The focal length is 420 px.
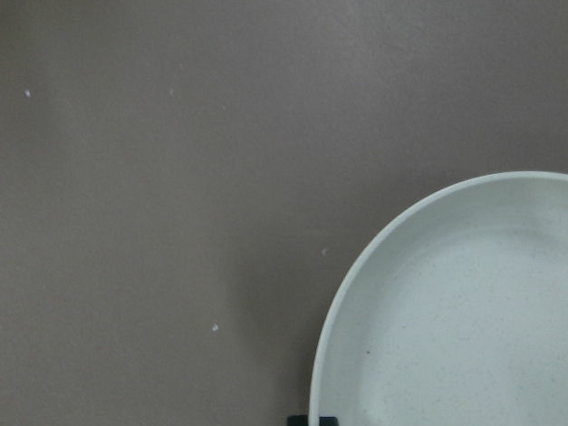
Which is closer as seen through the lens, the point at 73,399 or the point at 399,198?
the point at 73,399

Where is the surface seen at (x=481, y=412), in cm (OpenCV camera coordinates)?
(8.2, 8.3, 17.5)

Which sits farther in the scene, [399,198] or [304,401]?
[399,198]

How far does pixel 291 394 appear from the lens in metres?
0.170

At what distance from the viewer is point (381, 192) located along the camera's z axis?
7.62 inches

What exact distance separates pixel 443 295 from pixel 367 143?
0.076 m

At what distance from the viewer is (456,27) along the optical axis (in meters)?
0.217

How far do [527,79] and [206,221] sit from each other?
0.177 meters

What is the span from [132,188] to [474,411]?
0.564ft

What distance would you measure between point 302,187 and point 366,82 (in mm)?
62

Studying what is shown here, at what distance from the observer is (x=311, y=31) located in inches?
8.15

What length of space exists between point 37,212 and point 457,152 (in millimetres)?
190

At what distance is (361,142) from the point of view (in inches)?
7.77

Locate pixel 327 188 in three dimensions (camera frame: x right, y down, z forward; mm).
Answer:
(20, -11, 191)

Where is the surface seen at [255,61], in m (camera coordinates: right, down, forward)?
(-0.014, -0.072, 0.200)

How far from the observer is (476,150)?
0.668 ft

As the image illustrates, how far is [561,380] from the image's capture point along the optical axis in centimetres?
18.0

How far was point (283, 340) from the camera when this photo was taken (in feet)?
0.573

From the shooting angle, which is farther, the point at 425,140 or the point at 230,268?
the point at 425,140

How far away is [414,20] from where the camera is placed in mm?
215

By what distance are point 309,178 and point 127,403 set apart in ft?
0.389
